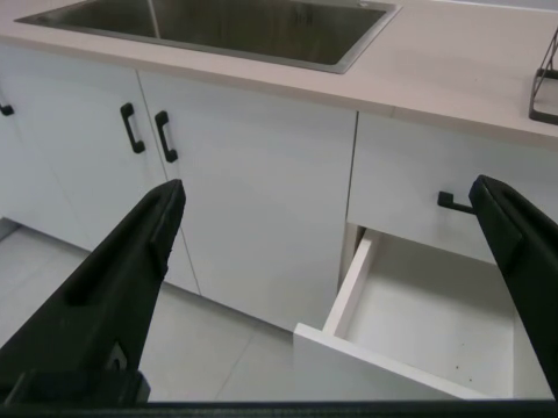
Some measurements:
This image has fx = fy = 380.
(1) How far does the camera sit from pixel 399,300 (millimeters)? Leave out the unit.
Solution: 750
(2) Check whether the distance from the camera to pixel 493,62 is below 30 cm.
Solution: No.
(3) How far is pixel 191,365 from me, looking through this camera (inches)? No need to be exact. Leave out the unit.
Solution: 40
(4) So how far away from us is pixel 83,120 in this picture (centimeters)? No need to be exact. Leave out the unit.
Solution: 82
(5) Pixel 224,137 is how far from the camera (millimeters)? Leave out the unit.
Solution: 677
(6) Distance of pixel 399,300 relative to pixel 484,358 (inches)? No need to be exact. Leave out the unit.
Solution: 7
